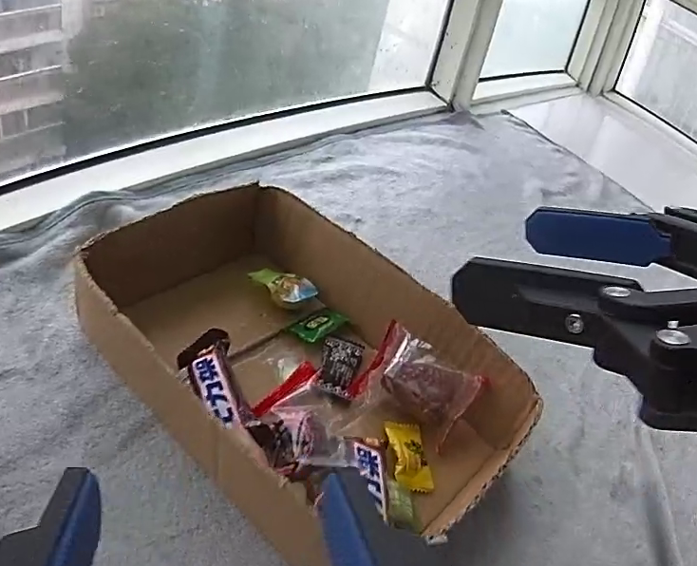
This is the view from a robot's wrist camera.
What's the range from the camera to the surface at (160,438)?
~31.1 cm
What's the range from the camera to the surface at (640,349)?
~11.7 cm
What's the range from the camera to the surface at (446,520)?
~27.5 cm
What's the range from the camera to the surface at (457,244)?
~56.4 cm
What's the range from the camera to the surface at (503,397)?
~35.7 cm
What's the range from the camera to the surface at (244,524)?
~28.6 cm
